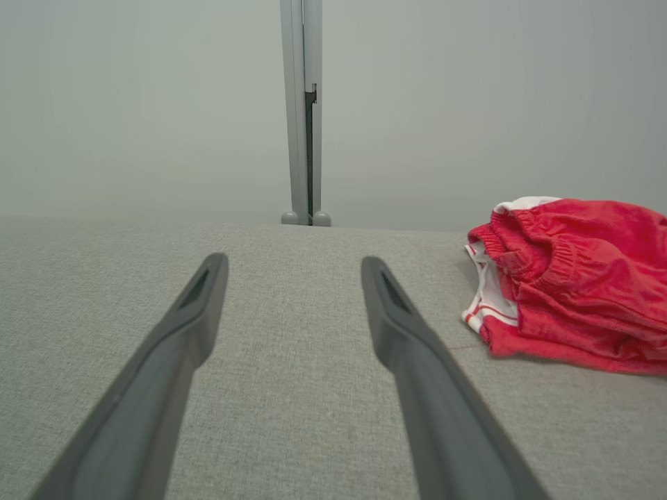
Camera-wise, the spot at (x=153, y=356) or the spot at (x=571, y=188), which is closer? The spot at (x=153, y=356).
Give me the depth of the spot at (x=638, y=127). A rough figure will do. 60 cm.
Is the spot at (x=66, y=181) more than 30 cm from where the picture was taken? Write 1 for yes and 0 for no. 1
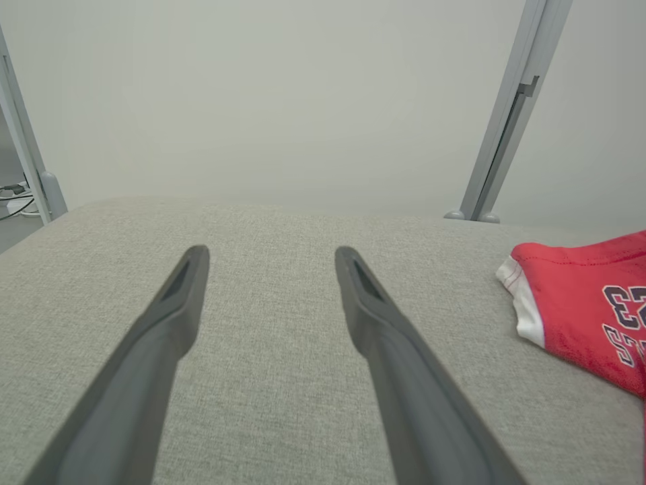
Camera-wise, the spot at (x=378, y=252) or the spot at (x=355, y=201), which is closer? The spot at (x=378, y=252).
Give me the depth of the spot at (x=173, y=246). A rough figure will do. 31 cm.
Is the spot at (x=23, y=215) more than 43 cm from where the picture was taken? Write 1 for yes and 0 for no. 1
